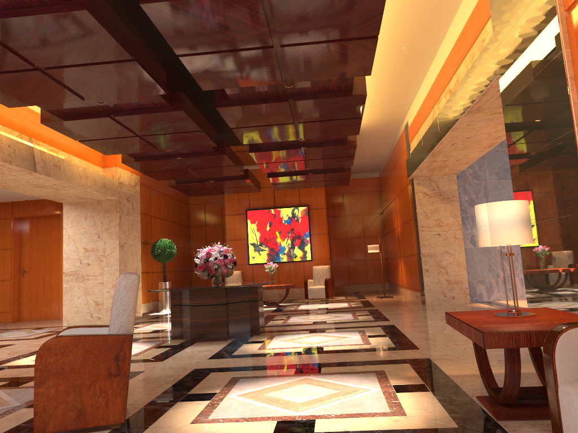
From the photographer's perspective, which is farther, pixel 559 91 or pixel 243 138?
pixel 243 138

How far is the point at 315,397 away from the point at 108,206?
8.99m

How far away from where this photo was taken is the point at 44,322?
12265 millimetres

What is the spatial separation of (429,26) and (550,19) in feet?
11.0

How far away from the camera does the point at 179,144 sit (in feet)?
29.7

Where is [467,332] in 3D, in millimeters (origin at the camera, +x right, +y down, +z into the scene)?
(1061, 811, 2971)

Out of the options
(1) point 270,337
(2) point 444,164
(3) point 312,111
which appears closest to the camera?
(1) point 270,337

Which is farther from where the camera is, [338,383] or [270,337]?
[270,337]

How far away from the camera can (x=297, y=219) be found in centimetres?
1564

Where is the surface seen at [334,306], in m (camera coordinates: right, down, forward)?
(1.06, 2.57, 11.69)

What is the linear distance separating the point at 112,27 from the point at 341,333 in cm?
477

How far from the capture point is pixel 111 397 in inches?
122

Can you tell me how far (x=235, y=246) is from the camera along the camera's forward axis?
51.7 feet

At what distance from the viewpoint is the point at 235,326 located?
7122 mm

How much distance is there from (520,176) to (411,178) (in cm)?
639

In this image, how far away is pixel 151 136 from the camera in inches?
332

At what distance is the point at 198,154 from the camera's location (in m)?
10.1

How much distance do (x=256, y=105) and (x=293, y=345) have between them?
3361 mm

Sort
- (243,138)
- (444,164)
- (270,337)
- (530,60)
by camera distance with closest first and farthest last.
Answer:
(530,60) < (270,337) < (243,138) < (444,164)

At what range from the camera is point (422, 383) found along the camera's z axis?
3820mm

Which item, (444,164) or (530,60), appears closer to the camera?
(530,60)

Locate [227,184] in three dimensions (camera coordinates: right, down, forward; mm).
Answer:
(-1642, -334, 13412)

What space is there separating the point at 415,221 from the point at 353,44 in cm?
640
